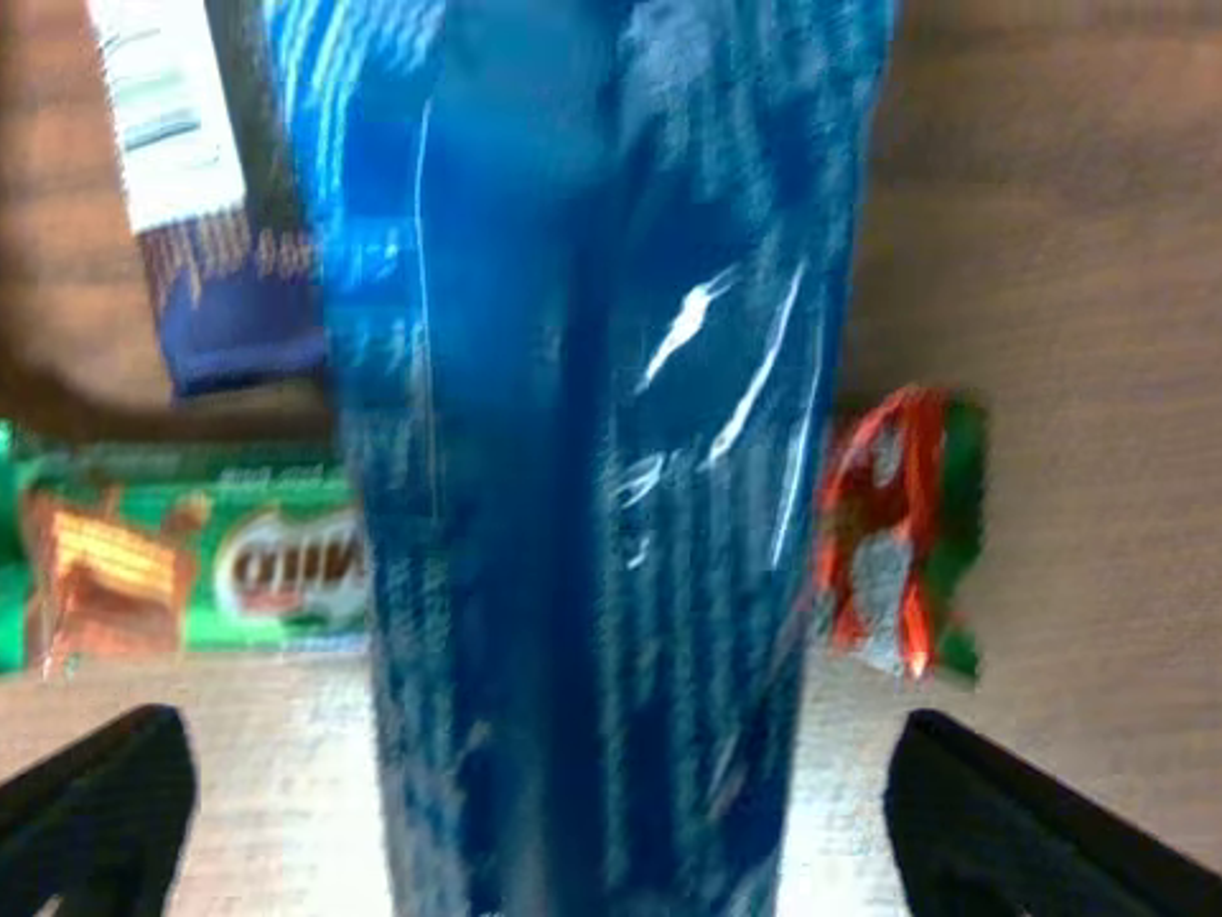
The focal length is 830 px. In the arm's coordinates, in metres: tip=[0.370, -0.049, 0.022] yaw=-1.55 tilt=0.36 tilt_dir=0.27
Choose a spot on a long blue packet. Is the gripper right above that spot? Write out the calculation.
Long blue packet: at (591, 434)
Spot straight below the gripper: (525, 751)
Error right in the image ≈ 0.008 m
Error up in the image ≈ 0.039 m
Image right, in the arm's axes = (cos(yaw), sin(yaw)) = (cos(-1.55), sin(-1.55)) = (0.021, -1.000)
Image up, in the arm's axes = (-sin(yaw), cos(yaw)) = (1.000, 0.021)
Move = error right · image right + error up · image up = 0.008 · (0.021, -1.000) + 0.039 · (1.000, 0.021) = (0.039, -0.007) m
New position = tip + move = (0.370, -0.049) + (0.039, -0.007) = (0.409, -0.056) m
Length of the move = √(0.039² + (-0.007)²) = 0.040 m
Lined up (within 0.02 m)? 0.040 ≥ 0.02, so no
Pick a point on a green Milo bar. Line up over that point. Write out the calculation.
Green Milo bar: at (146, 574)
Spot straight below the gripper: (525, 751)
Error right in the image ≈ -0.053 m
Error up in the image ≈ 0.016 m
Image right, in the arm's axes = (cos(yaw), sin(yaw)) = (cos(-1.55), sin(-1.55)) = (0.021, -1.000)
Image up, in the arm's axes = (-sin(yaw), cos(yaw)) = (1.000, 0.021)
Move = error right · image right + error up · image up = -0.053 · (0.021, -1.000) + 0.016 · (1.000, 0.021) = (0.015, 0.053) m
New position = tip + move = (0.370, -0.049) + (0.015, 0.053) = (0.385, 0.004) m
Length of the move = √(0.015² + 0.053²) = 0.055 m
Already lined up (within 0.02 m)? 0.055 ≥ 0.02, so no
